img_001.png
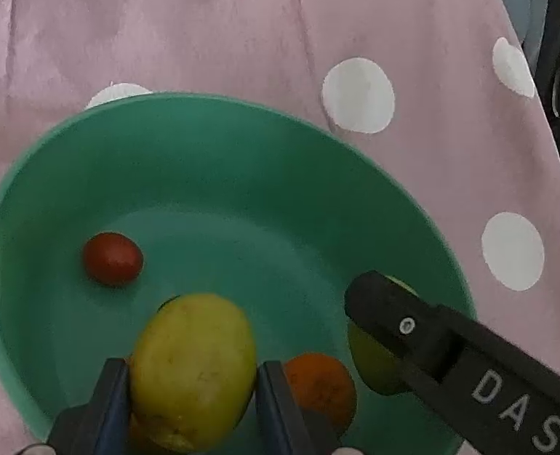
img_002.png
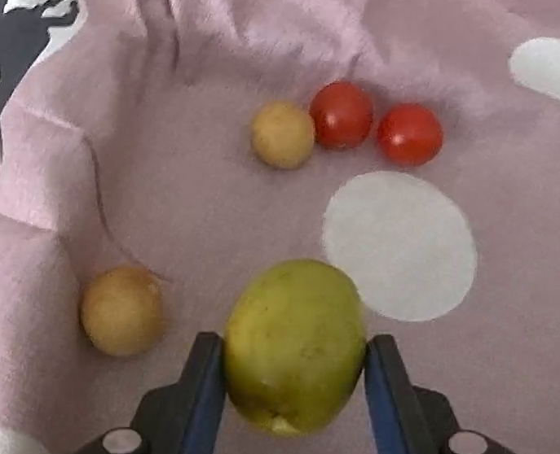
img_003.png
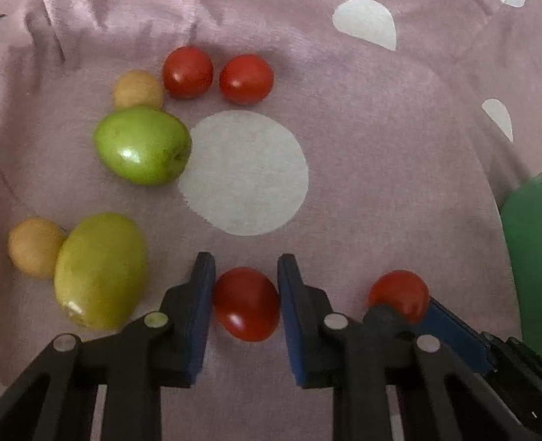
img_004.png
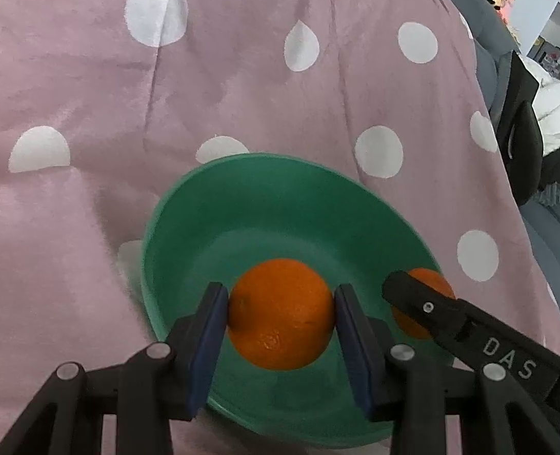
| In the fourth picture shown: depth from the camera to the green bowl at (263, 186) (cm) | 24.4 |
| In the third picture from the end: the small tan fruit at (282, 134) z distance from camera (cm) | 18.8 |
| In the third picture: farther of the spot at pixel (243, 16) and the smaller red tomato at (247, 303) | spot at pixel (243, 16) |
